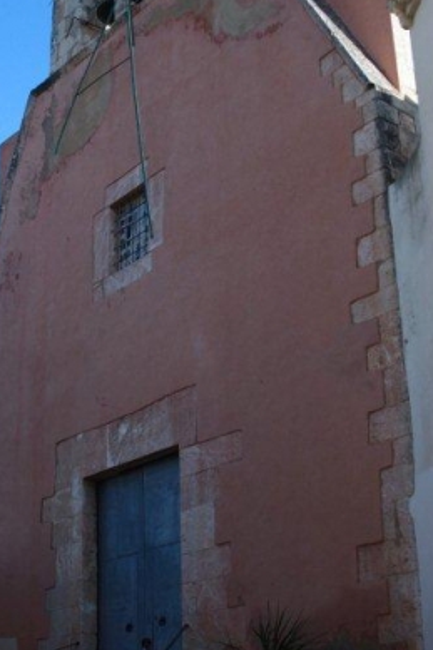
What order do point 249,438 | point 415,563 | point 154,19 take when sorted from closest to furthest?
point 415,563 < point 249,438 < point 154,19

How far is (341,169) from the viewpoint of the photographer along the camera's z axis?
323 inches

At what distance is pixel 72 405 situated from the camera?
1049 centimetres

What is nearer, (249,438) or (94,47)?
(249,438)

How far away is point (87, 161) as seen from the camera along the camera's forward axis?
1128cm

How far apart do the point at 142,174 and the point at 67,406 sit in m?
2.18

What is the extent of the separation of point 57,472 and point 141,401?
1.29 meters

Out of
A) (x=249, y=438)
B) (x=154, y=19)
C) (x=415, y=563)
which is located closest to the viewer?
(x=415, y=563)

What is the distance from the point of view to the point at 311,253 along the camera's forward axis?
8285 millimetres

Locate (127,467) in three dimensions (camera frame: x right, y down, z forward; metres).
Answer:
(-0.73, 1.17, 9.74)

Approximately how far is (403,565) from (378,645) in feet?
1.64

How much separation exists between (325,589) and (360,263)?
7.01 feet

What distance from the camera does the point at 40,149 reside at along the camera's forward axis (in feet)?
39.9

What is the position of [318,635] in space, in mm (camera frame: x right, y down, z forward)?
(641, 1950, 7462)

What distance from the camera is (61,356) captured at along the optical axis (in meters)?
10.8

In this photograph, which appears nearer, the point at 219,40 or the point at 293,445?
the point at 293,445

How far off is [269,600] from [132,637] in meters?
1.76

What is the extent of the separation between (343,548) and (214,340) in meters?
2.15

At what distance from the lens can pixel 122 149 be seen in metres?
10.8

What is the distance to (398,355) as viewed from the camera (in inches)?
291

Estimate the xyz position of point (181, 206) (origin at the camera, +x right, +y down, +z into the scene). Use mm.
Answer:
(-295, -998, 9828)

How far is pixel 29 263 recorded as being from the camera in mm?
11757
